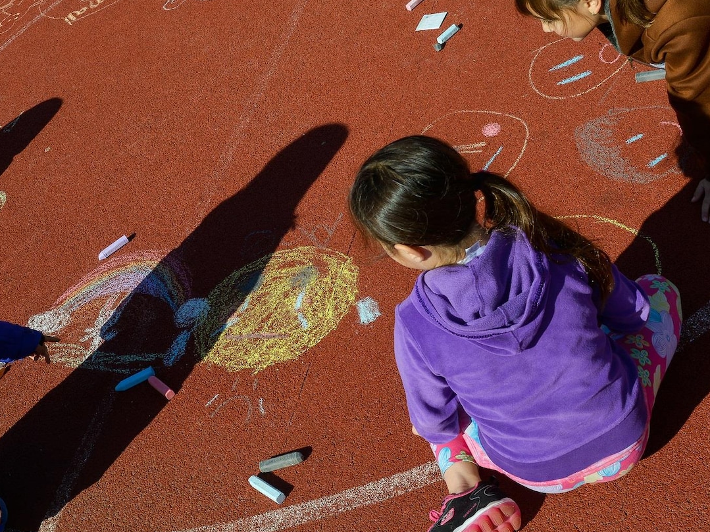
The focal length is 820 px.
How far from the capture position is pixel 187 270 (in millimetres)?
4684

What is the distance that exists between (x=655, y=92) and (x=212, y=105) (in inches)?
113

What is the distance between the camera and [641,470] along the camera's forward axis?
10.4ft

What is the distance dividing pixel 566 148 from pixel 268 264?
170 cm

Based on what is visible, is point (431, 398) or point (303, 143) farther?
point (303, 143)

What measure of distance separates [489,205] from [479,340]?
436mm

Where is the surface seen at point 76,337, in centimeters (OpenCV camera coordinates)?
(-159, 40, 464)

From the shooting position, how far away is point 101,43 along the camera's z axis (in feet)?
21.8

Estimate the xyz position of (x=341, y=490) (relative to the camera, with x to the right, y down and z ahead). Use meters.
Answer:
(-0.06, 0.94, 3.51)

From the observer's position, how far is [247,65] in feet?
18.9

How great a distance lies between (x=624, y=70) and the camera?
4.47m

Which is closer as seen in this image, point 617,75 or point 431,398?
point 431,398

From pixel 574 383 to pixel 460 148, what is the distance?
78.9 inches

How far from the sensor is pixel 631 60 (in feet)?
14.7

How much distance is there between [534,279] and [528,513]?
1.13 metres

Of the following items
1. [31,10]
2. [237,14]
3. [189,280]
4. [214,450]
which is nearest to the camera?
[214,450]

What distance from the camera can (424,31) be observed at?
5.26 meters

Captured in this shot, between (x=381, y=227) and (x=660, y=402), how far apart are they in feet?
5.11

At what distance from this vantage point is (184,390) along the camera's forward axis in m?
4.14

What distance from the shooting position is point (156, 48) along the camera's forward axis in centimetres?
630

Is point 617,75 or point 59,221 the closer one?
point 617,75

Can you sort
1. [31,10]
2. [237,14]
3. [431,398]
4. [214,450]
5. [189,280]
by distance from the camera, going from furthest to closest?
1. [31,10]
2. [237,14]
3. [189,280]
4. [214,450]
5. [431,398]

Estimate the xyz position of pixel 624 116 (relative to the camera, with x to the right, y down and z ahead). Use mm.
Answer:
(1392, -777, 4270)
